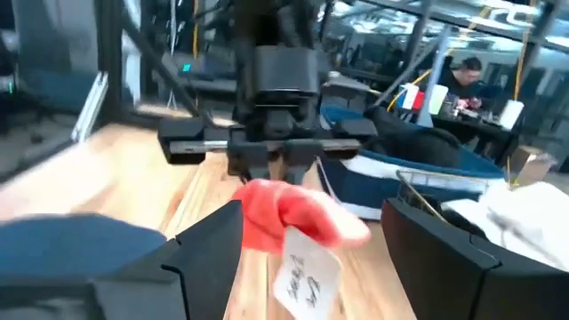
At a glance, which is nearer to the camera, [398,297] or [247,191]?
[247,191]

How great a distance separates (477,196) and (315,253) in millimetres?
420

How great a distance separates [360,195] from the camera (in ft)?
1.53

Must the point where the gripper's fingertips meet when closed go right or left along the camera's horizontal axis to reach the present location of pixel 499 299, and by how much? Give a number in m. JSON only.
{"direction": "right", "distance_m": 0.030}

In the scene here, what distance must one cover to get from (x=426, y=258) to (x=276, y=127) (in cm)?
17.5

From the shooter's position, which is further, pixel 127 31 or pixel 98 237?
pixel 127 31

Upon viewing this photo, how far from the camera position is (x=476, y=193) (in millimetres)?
455

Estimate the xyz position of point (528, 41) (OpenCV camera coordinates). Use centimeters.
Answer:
(249.2, -125.0, 297.5)

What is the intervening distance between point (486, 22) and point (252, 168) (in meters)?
3.75

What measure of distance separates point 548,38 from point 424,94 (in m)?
1.69

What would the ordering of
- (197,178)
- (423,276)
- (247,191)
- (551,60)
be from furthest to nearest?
(551,60) > (197,178) > (247,191) > (423,276)

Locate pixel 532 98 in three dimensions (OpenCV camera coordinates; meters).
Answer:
(2.679, -0.692, 3.138)

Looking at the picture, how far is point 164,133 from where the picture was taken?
215 mm

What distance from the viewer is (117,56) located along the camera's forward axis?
0.63 metres

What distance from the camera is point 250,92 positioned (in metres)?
0.22

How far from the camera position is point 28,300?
3.5 cm

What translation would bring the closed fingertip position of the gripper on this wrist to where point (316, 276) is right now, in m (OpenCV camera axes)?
(0.004, 0.044, 0.046)

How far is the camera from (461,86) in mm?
2691

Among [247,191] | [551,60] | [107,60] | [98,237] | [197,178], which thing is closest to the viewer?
[247,191]

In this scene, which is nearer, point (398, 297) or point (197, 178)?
point (398, 297)

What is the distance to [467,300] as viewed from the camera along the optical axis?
6.3cm

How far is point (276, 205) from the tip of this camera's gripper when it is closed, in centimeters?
6.1

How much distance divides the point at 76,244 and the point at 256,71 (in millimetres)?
266

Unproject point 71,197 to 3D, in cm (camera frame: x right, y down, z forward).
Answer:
(-31.1, 5.2, 40.6)

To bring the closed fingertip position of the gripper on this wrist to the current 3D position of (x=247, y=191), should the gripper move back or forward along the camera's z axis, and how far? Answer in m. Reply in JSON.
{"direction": "forward", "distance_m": 0.078}

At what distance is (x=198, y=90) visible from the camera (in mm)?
1014

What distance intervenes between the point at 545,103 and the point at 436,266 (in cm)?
419.5
